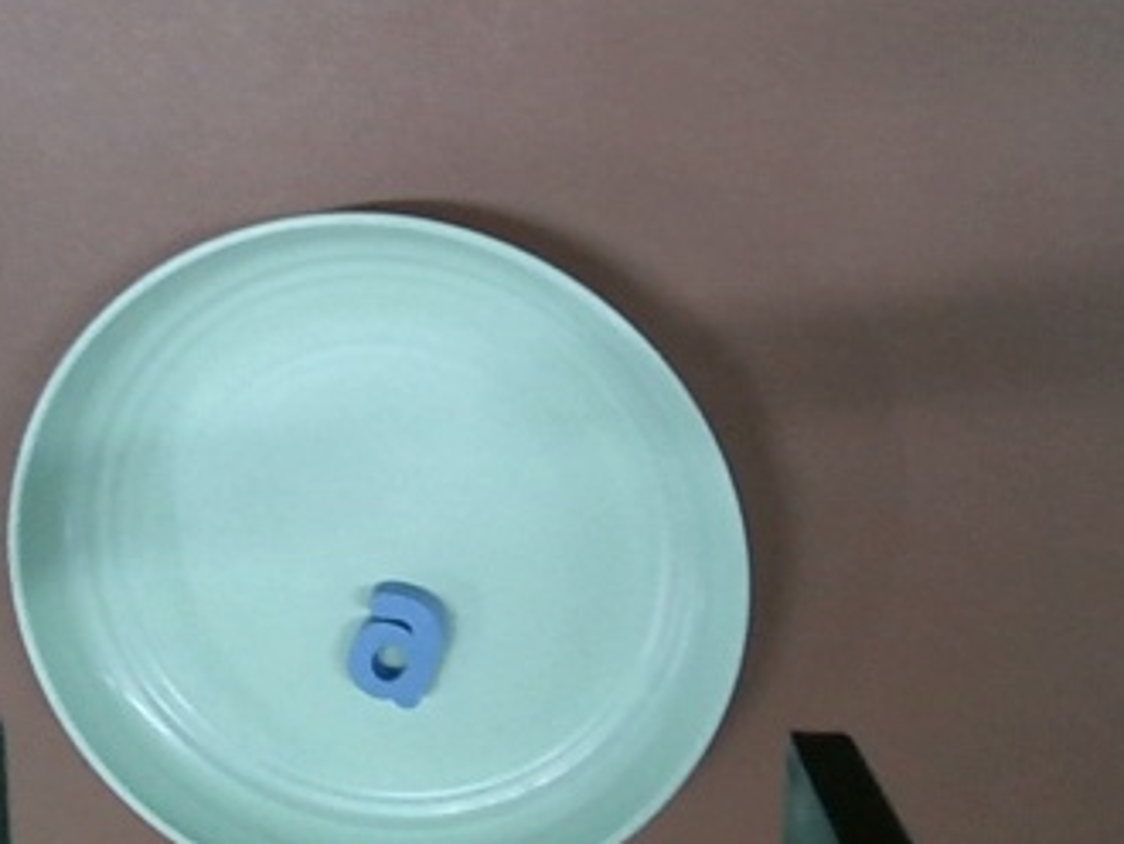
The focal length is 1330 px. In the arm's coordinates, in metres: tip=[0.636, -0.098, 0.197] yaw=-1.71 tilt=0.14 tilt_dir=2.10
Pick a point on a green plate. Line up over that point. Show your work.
Green plate: at (328, 410)
Going straight down, the gripper lands at: (522, 401)
Error right in the picture ≈ -0.053 m
Error up in the picture ≈ -0.003 m
Picture right, in the arm's axes = (cos(yaw), sin(yaw)) = (cos(-1.71), sin(-1.71)) = (-0.139, -0.990)
Picture up, in the arm's axes = (-sin(yaw), cos(yaw)) = (0.990, -0.139)
Move = error right × picture right + error up × picture up = -0.053 × (-0.139, -0.990) + (-0.003) × (0.990, -0.139) = (0.004, 0.053) m
Goal = tip + move = (0.636, -0.098) + (0.004, 0.053) = (0.640, -0.045) m
Length of the move = √(0.004² + 0.053²) = 0.053 m
Lined up before the move (within 0.02 m)? 0.053 ≥ 0.02, so no
